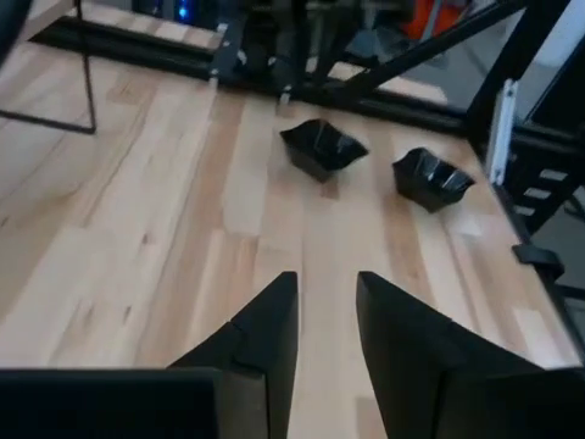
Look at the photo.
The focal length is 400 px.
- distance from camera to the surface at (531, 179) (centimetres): 67.9
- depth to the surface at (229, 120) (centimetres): 52.7
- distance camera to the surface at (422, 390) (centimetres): 6.5
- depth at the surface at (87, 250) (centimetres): 33.5
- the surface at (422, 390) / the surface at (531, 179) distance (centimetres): 73.6
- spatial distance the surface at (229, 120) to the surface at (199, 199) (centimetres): 16.2
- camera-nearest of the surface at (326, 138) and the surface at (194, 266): surface at (194, 266)
